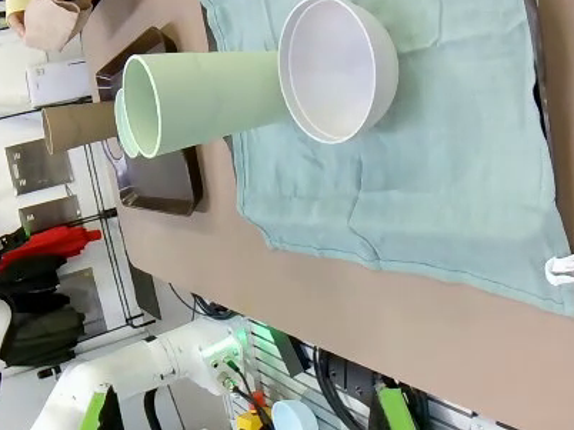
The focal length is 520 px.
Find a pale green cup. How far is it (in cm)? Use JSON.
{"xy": [184, 100], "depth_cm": 39.0}
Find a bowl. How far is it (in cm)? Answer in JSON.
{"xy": [337, 52], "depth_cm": 39.4}
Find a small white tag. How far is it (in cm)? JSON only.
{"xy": [569, 269], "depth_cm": 28.0}
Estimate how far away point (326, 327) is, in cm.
57.4
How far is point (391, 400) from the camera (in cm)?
13.0
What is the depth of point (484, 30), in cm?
28.6
